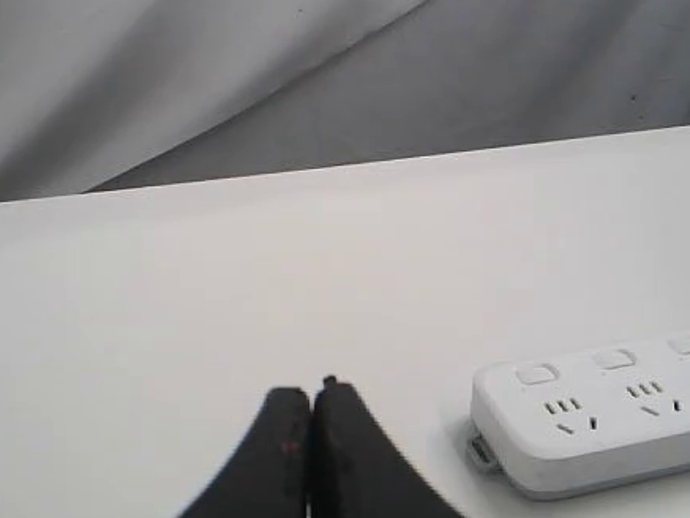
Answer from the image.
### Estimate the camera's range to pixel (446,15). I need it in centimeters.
104.9

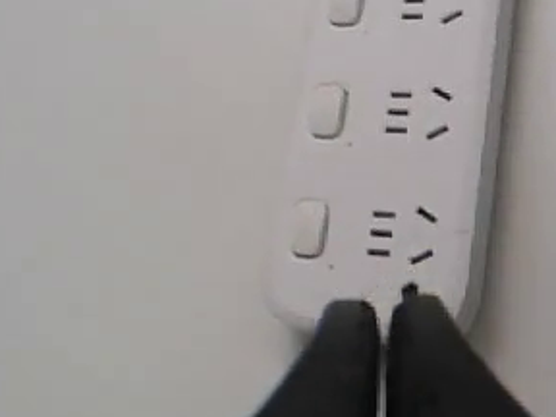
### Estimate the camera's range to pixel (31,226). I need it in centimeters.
39.7

